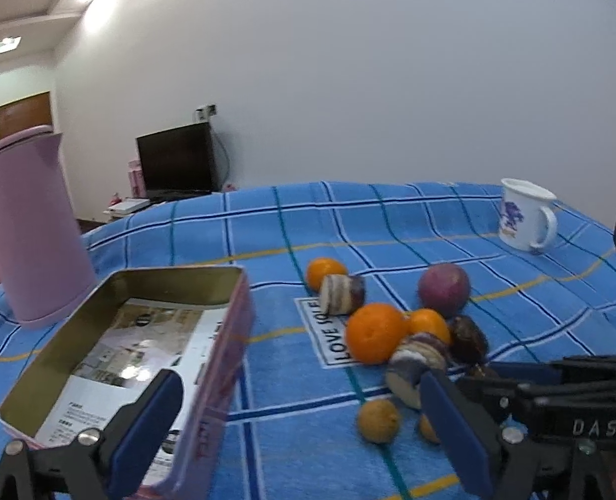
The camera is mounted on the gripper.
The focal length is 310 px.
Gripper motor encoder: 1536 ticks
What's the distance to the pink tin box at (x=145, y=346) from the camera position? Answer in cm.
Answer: 23.0
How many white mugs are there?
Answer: There is one white mug.
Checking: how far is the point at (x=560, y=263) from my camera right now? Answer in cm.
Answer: 35.2
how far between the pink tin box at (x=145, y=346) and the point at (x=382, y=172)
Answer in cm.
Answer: 136.7
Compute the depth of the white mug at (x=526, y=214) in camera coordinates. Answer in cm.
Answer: 36.9
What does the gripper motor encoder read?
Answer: The gripper motor encoder reads 1536 ticks.
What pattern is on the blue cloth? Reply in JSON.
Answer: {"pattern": "plaid"}
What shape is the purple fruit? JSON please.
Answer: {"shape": "round"}
